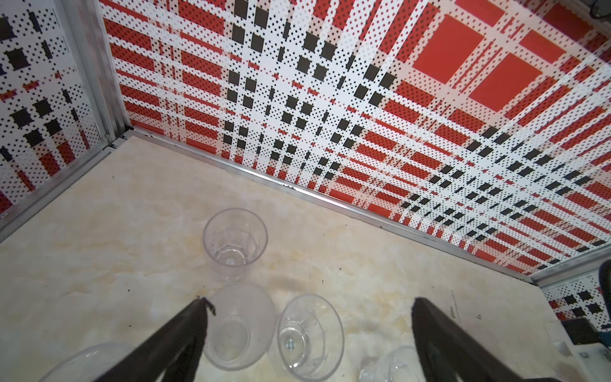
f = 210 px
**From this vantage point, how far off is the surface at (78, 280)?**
273 millimeters

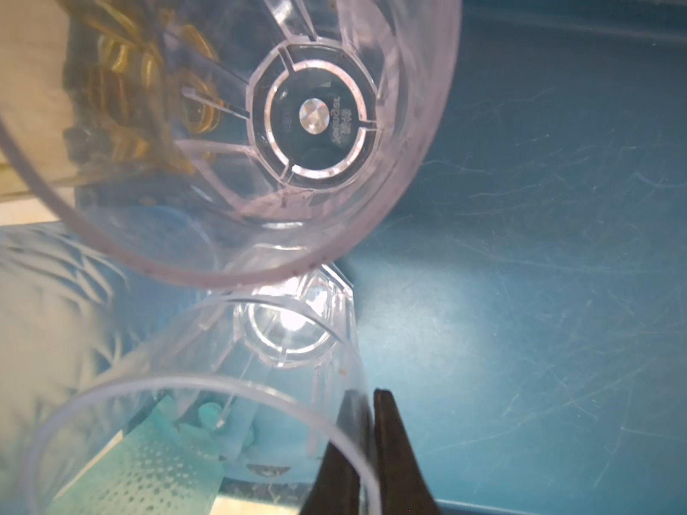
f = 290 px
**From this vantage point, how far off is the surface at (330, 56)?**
127 millimeters

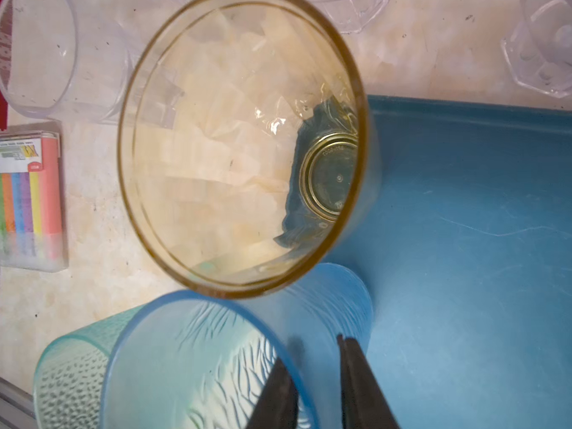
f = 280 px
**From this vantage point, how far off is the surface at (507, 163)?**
167 millimeters

